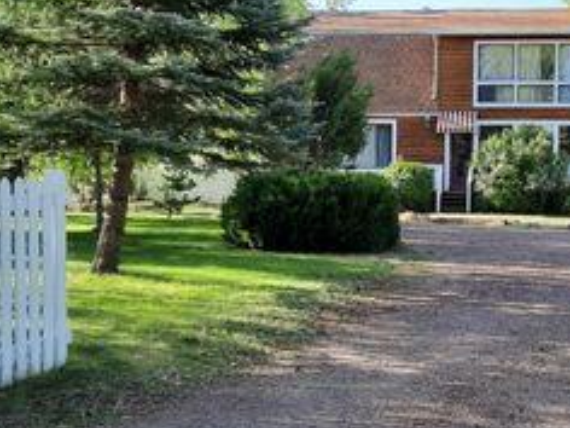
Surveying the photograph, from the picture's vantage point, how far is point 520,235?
22.1 m

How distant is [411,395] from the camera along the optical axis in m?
7.73

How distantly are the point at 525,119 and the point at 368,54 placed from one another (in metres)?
5.38

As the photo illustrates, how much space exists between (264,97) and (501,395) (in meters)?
8.27

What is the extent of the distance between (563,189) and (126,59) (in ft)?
60.6

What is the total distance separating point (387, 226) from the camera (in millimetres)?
18136

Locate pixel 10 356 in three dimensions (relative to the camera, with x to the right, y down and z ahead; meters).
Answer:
(-1.77, 0.93, 7.96)

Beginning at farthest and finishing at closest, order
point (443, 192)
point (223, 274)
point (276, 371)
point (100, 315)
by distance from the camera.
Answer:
point (443, 192) > point (223, 274) > point (100, 315) > point (276, 371)

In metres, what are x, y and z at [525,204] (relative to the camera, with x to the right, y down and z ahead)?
(6.21, -0.25, 30.36)

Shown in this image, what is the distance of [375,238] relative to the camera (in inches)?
699

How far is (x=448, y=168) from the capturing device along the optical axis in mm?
34830

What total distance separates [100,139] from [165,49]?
144 cm

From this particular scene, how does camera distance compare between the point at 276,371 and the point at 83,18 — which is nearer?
the point at 276,371

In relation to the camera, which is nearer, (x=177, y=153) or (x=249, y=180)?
(x=177, y=153)

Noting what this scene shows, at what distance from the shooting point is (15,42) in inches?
555

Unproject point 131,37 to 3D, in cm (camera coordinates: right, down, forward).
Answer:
(-178, -206, 1419)

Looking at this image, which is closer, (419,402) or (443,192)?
(419,402)

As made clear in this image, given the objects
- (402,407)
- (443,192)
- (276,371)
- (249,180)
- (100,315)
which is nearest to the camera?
(402,407)

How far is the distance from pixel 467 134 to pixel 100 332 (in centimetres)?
2653

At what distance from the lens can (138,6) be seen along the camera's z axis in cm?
1463

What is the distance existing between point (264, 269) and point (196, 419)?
749 cm

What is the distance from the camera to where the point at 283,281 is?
1334 cm

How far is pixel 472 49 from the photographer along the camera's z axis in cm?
3475
